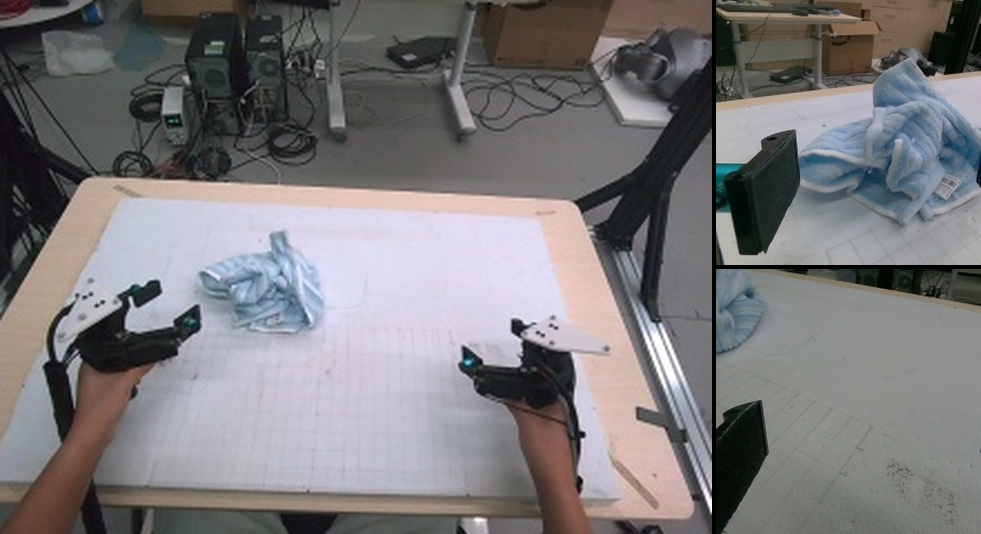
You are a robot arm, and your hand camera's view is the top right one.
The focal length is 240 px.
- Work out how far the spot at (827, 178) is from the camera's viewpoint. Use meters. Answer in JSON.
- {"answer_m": 0.20}
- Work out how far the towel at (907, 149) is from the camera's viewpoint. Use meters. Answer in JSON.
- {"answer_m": 0.19}
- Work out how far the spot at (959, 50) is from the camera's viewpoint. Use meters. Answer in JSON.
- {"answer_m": 1.37}
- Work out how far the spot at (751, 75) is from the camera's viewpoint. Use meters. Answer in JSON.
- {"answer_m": 2.29}
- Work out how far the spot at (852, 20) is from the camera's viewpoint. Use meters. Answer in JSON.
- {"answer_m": 1.57}
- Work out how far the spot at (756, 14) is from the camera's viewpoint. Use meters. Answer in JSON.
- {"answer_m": 1.40}
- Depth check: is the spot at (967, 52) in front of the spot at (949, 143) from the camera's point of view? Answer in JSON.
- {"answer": false}
